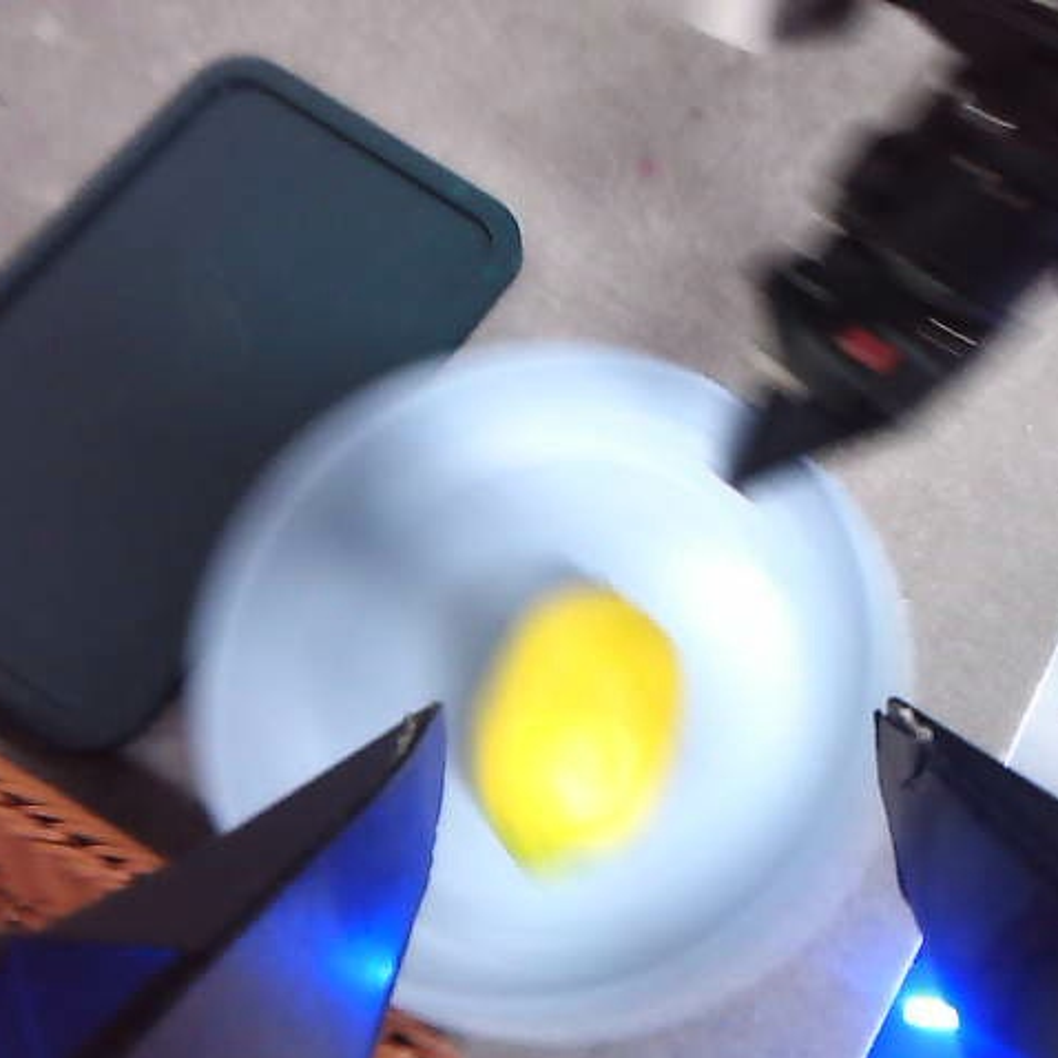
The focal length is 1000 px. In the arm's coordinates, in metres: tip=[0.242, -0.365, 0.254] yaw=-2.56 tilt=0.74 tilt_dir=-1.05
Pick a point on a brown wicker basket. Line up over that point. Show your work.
Brown wicker basket: at (25, 857)
Going straight down, the gripper lands at: (629, 861)
Error right in the image ≈ -0.180 m
Error up in the image ≈ -0.001 m
Image right, in the arm's axes = (cos(yaw), sin(yaw)) = (cos(-2.56), sin(-2.56)) = (-0.836, -0.549)
Image up, in the arm's axes = (-sin(yaw), cos(yaw)) = (0.549, -0.836)
Move = error right * image right + error up * image up = -0.180 * (-0.836, -0.549) + (-0.001) * (0.549, -0.836) = (0.150, 0.100) m
Target = tip + move = (0.242, -0.365) + (0.150, 0.100) = (0.392, -0.265) m
Length of the move = sqrt(0.150^2 + 0.100^2) = 0.180 m
Lined up to begin with (within 0.02 m)? 0.180 >= 0.02, so no
